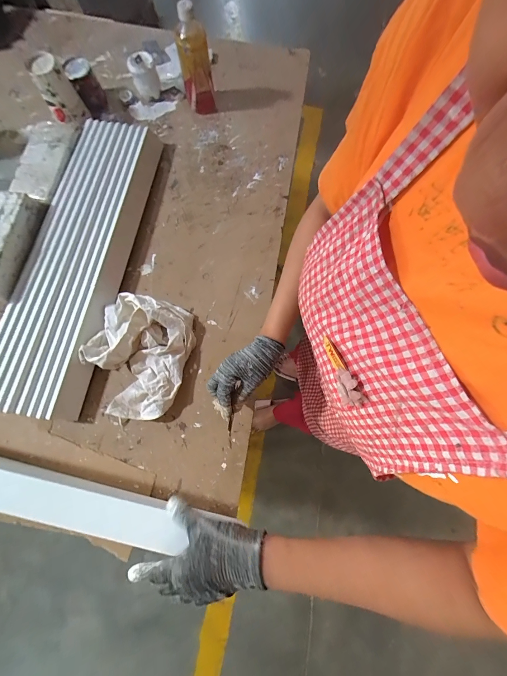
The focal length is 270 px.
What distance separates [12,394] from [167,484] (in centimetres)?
32.6

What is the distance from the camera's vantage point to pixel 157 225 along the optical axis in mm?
626

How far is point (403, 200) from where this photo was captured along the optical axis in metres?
0.201

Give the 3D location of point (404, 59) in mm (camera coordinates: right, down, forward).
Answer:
(103, -190, 188)

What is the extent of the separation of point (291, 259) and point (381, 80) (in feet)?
0.806

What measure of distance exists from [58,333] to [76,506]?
12.72 inches

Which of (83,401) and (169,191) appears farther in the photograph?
(169,191)

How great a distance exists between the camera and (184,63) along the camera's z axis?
60.9cm

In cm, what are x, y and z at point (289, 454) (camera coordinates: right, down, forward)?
(17.0, 54.9, 129.6)

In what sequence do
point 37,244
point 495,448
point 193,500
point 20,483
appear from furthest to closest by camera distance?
point 37,244, point 193,500, point 20,483, point 495,448

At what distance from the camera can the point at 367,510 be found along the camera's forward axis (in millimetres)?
1160

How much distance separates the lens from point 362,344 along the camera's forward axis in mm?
225

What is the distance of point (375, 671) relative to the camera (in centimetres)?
123.7

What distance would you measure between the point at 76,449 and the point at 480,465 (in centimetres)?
59.6

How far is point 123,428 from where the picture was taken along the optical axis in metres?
0.522

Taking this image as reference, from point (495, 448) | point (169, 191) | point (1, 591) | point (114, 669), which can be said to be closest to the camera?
point (495, 448)

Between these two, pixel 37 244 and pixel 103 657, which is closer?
pixel 37 244

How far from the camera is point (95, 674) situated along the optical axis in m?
1.054

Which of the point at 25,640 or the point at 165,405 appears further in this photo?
the point at 25,640

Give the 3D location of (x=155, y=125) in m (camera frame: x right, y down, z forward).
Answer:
(-0.242, -0.523, 0.677)

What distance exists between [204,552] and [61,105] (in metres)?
0.932

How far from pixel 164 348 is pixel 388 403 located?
403 mm

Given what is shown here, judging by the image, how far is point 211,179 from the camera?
25.78 inches
